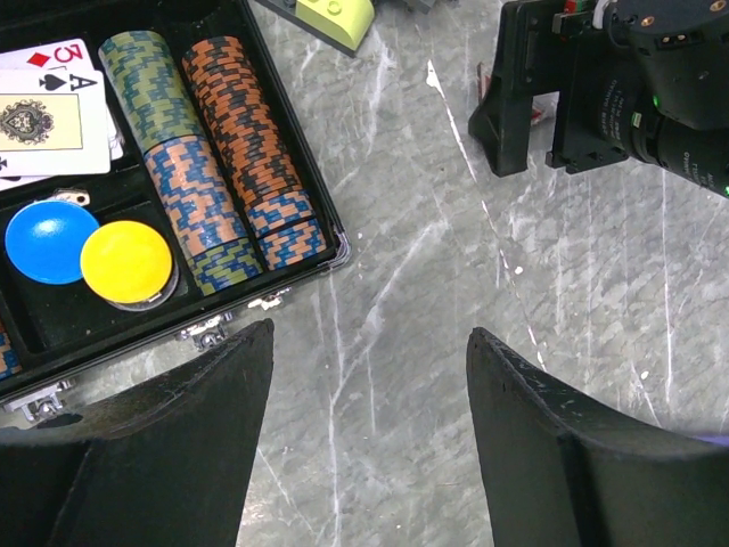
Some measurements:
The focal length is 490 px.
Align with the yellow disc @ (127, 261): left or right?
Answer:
Left
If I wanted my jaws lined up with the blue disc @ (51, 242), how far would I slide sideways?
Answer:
19.2 cm to the left
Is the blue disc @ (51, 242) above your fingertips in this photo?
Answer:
Yes
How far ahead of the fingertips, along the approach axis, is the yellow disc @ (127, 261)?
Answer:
10.9 cm
